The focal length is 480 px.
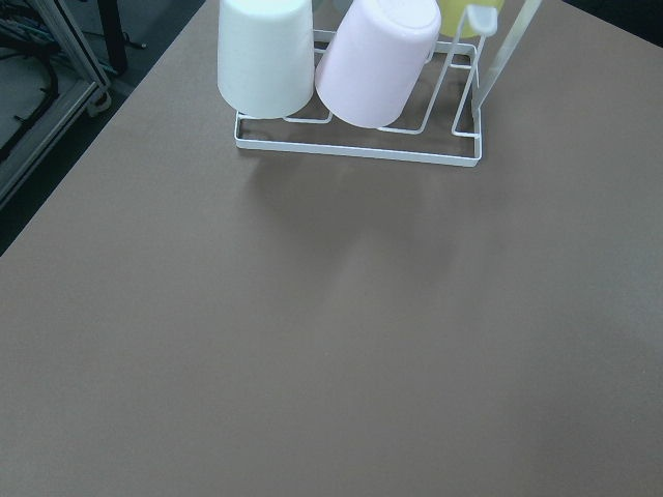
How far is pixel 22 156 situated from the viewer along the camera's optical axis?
3.872ft

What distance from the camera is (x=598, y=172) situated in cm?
46.5

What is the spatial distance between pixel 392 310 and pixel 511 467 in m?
0.152

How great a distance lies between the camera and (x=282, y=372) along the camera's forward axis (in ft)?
1.264

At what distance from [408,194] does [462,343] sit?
0.462ft

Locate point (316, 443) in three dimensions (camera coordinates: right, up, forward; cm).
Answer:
(-1.2, -14.8, 37.1)

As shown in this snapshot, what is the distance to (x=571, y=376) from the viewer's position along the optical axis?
40.2cm

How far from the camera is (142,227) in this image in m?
0.413

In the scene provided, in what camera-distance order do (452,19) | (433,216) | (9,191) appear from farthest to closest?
(9,191) → (433,216) → (452,19)

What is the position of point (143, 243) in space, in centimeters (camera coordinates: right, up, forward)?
(-16.0, 0.6, 40.9)

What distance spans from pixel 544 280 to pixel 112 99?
1.335 meters

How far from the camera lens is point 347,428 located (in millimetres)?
376

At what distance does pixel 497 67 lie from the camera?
1.355 feet

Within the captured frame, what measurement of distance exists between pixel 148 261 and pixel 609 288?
40.3cm

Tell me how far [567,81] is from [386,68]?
275mm

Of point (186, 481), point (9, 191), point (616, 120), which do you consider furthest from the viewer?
point (9, 191)

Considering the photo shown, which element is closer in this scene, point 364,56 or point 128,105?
point 364,56

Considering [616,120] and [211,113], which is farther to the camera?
[616,120]

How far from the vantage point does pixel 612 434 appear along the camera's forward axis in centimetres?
39.0

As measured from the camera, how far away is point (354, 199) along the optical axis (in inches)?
17.19

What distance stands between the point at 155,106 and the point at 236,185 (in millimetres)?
111

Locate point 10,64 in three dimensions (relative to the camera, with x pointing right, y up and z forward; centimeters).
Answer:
(-83.9, 48.8, 125.0)

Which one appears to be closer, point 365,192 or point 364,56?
point 364,56
